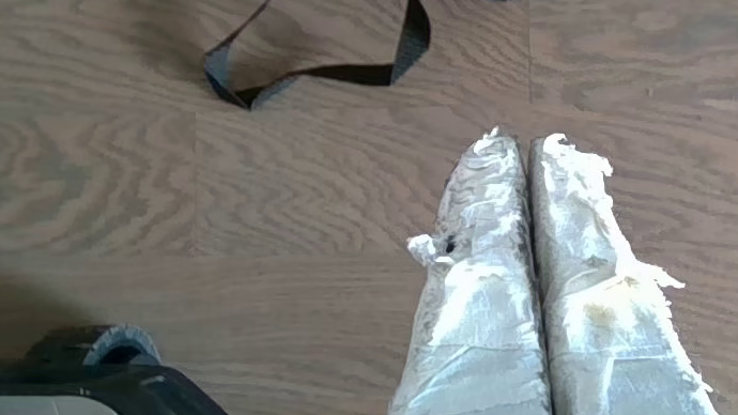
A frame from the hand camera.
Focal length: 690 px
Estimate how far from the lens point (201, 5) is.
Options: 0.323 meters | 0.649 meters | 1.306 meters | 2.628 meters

0.649 meters

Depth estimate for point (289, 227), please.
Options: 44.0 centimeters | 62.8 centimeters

62.8 centimeters

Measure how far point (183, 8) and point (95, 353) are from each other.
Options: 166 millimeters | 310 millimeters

310 millimeters

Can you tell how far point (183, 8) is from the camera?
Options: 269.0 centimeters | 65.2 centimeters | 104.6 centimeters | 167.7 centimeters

65.2 centimeters

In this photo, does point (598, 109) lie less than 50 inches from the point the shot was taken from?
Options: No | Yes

Yes

